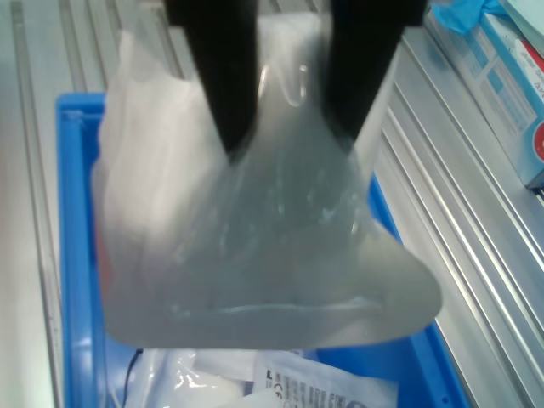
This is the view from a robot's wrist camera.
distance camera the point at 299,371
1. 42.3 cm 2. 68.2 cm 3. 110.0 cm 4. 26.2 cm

4.

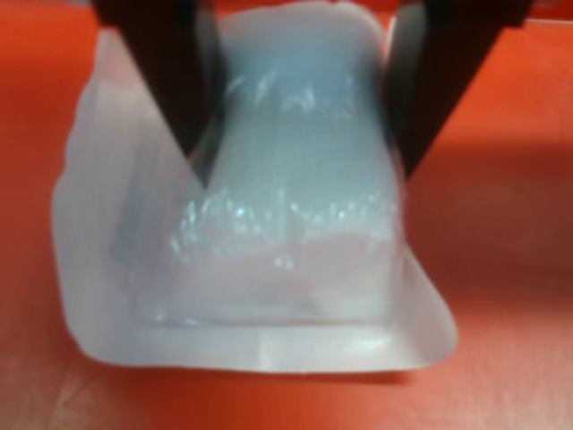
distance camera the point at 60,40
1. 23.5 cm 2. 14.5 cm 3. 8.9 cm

2.

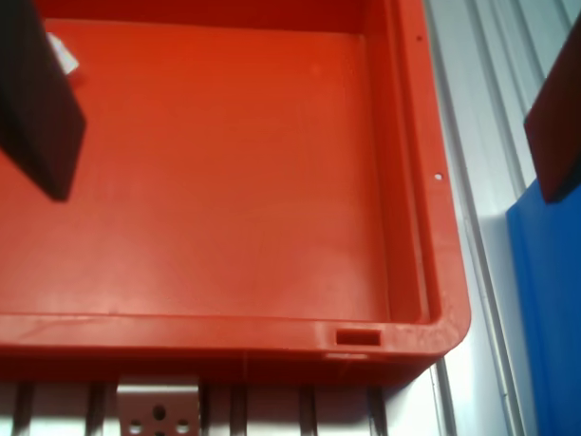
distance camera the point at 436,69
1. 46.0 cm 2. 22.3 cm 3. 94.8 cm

1.

